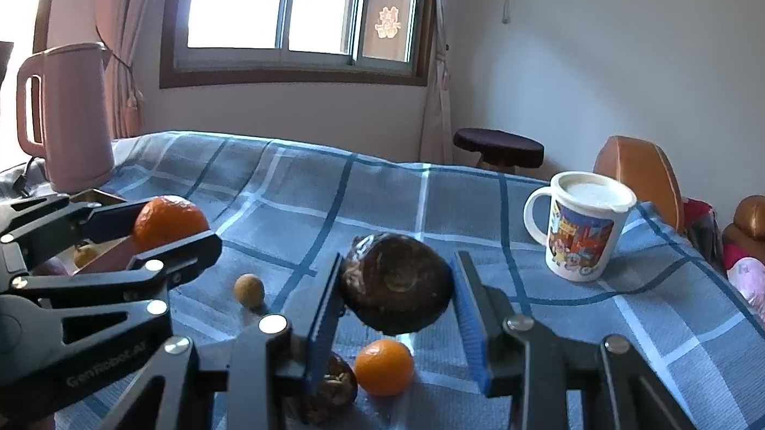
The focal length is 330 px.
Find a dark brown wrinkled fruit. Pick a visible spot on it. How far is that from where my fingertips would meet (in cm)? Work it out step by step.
Where the fingertips would meet: pixel (396, 267), depth ≈ 12.9 cm
Dark brown wrinkled fruit: pixel (397, 283), depth ≈ 10.3 cm
Ahead = object depth − fingertip depth = 10.3 − 12.9 = -2.6 cm
Right of the fingertips ≈ 0.0 cm
Down from the fingertips ≈ -0.2 cm
Total distance = √(ahead² + right² + down²) = √((-2.6)² + 0.0² + (-0.2)²) = 2.6 cm
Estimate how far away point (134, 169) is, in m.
0.42
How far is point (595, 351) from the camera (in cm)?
6.4
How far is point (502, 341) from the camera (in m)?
0.07
